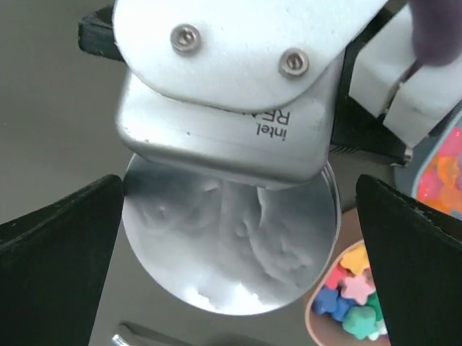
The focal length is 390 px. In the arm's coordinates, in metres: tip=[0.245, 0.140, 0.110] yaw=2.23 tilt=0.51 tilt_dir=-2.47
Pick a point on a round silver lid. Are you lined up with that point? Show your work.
Round silver lid: at (234, 249)
Going straight down, the gripper lands at: (239, 186)
Offset right in the picture ≈ -0.001 m
Offset up in the picture ≈ -0.024 m
Picture right, in the arm's axes = (cos(yaw), sin(yaw)) = (cos(2.23), sin(2.23)) = (-0.612, 0.790)
Picture up, in the arm's axes = (-sin(yaw), cos(yaw)) = (-0.790, -0.612)
Move = offset right × picture right + offset up × picture up = -0.001 × (-0.612, 0.790) + (-0.024) × (-0.790, -0.612) = (0.020, 0.014) m
New position = tip + move = (0.245, 0.140) + (0.020, 0.014) = (0.265, 0.154) m
Length of the move = √(0.020² + 0.014²) = 0.024 m
Lined up (within 0.02 m)? 0.024 ≥ 0.02, so no
